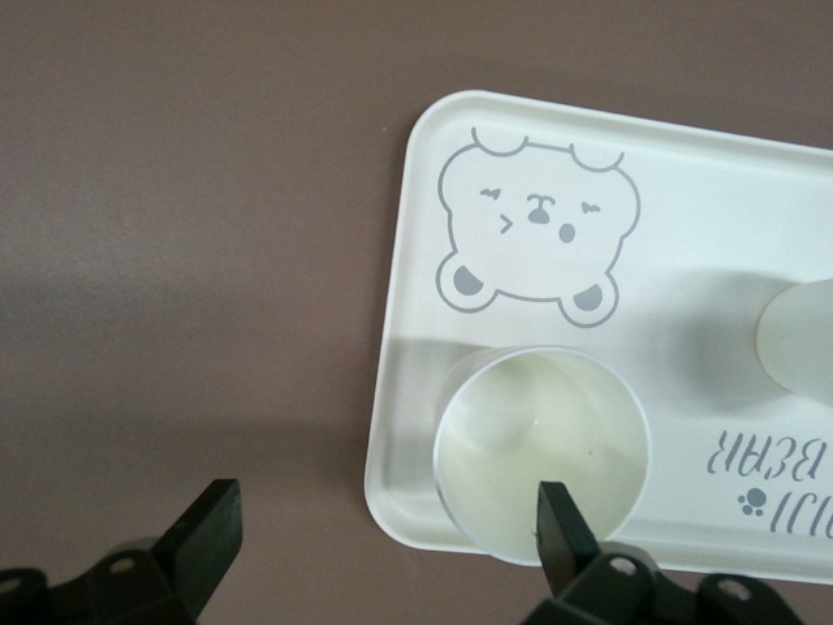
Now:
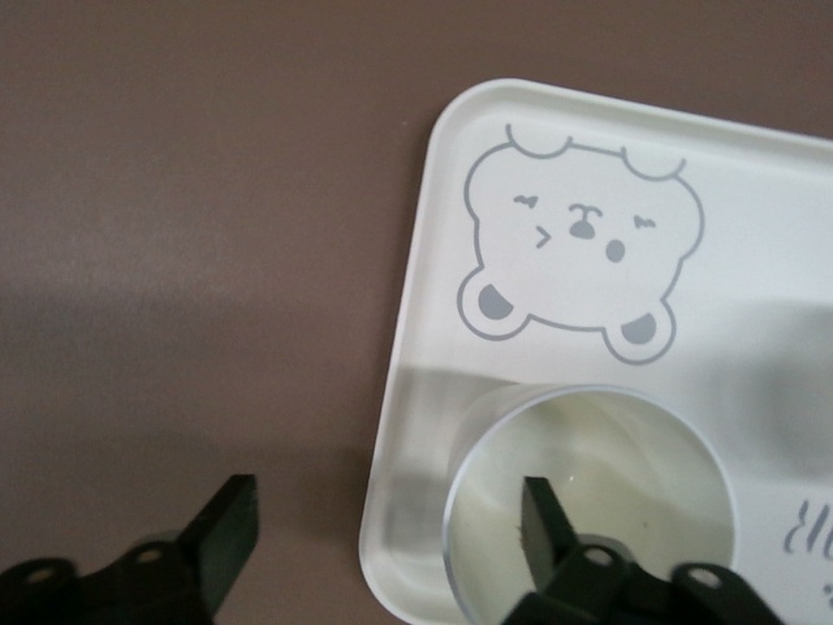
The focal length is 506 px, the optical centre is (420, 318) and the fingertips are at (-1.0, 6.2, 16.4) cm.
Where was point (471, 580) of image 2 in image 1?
[460, 505]
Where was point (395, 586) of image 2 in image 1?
[396, 519]
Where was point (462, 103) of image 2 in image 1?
[435, 111]
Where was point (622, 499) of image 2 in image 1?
[573, 433]
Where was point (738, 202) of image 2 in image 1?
[668, 188]
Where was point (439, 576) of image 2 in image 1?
[433, 507]
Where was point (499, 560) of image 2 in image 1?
[479, 489]
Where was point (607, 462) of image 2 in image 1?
[560, 406]
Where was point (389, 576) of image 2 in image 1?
[391, 511]
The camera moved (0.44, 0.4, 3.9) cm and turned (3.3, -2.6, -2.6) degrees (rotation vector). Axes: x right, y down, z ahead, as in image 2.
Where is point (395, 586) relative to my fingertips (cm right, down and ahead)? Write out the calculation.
Same point in image 1: (396, 519)
Lens distortion: small
With the camera's turn undone = (396, 519) rotated by (-3.3, 2.6, 2.6) degrees = (409, 552)
Parallax in y = 552 − 586 = -34 px
Pixels from centre = 552 − 318 = 234 px
Depth = (focal length × move down − pixels from centre × move ahead) ÷ parallax = (506 × 0.4 − 234 × 3.9) ÷ (-34) = (202.4 − 912.6) ÷ (-34) = -710.2 ÷ (-34) = 20.9 cm
Right of the camera = (x − centre x) × depth ÷ focal length = (395 − 420) × 20.9 ÷ 506 = -1.0 cm
Down from the camera = (y − centre y) × depth ÷ focal length = (586 − 318) × 20.9 ÷ 506 = 11.1 cm
From the fingertips = (right, down, depth) − fingertips = (-1.0, 11.1, 20.9) − (-1.0, 6.2, 16.4) = (0.0, 4.9, 4.5) cm
Between the fingers? no
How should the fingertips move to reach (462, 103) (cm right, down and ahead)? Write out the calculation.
Same point in image 1: (435, 111)
Lens distortion: small
With the camera's turn undone = (435, 111) rotated by (-3.3, 2.6, 2.6) degrees = (466, 145)
Parallax in y = 145 − 103 = 42 px
Pixels from centre = 145 − 318 = -173 px
Depth = (focal length × move down − pixels from centre × move ahead) ÷ parallax = (506 × 0.4 − (-173) × 3.9) ÷ 42 = (202.4 − (-674.7)) ÷ 42 = 877.1 ÷ 42 = 20.9 cm
Right of the camera = (x − centre x) × depth ÷ focal length = (462 − 420) × 20.9 ÷ 506 = 1.7 cm
Down from the camera = (y − centre y) × depth ÷ focal length = (103 − 318) × 20.9 ÷ 506 = -8.9 cm
From the fingertips = (right, down, depth) − fingertips = (1.7, -8.9, 20.9) − (-1.0, 6.2, 16.4) = (2.7, -15.1, 4.5) cm
Between the fingers? no
